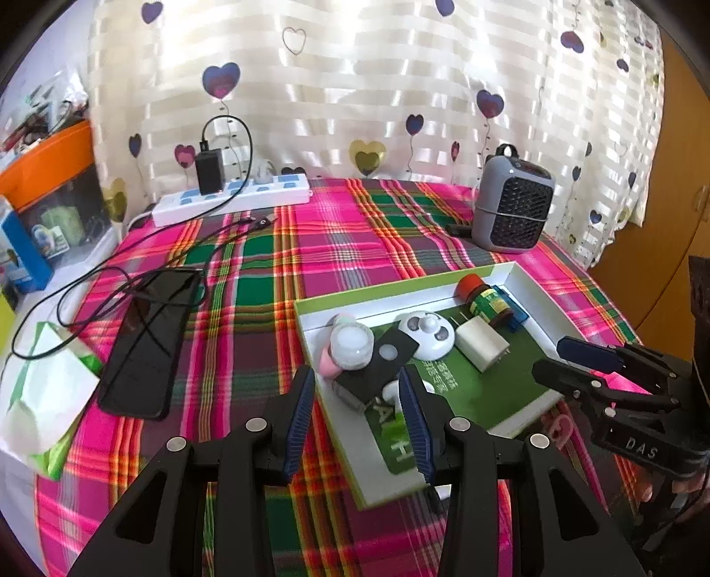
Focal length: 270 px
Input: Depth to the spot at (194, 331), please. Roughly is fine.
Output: The camera is 21 cm from the spot at (194, 331).
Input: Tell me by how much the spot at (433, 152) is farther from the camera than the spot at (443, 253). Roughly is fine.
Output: It's 15 cm deeper.
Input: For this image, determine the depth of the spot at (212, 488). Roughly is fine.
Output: Estimated at 12 cm.
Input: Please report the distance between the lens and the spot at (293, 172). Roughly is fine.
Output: It's 45 cm away.
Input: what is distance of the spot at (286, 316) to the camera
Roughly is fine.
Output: About 23 cm from the camera.
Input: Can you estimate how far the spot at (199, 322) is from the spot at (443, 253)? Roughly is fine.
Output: Around 28 cm, point to point.
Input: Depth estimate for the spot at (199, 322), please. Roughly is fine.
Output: 21 cm or so.
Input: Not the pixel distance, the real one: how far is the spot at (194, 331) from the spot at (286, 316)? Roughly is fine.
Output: Around 9 cm, point to point.
